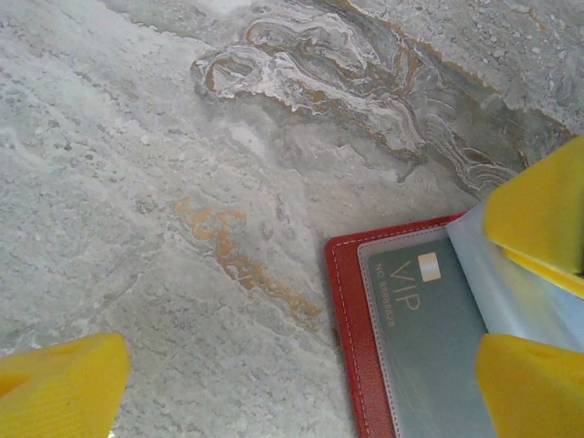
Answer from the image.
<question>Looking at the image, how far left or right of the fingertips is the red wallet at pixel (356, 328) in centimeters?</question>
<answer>Right by 2.2 cm.</answer>
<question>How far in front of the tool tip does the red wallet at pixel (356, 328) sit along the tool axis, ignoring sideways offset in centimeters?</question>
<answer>4.3 cm.</answer>
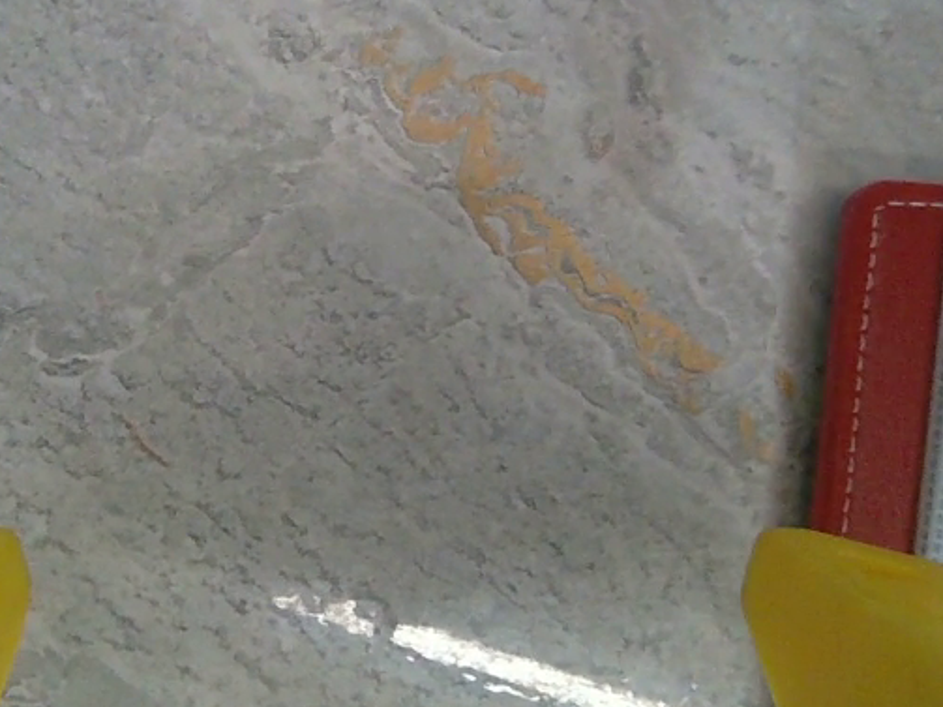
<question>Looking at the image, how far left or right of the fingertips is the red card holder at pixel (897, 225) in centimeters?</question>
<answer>Right by 7.3 cm.</answer>
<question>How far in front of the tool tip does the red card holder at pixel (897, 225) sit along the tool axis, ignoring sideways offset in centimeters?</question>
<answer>3.0 cm.</answer>
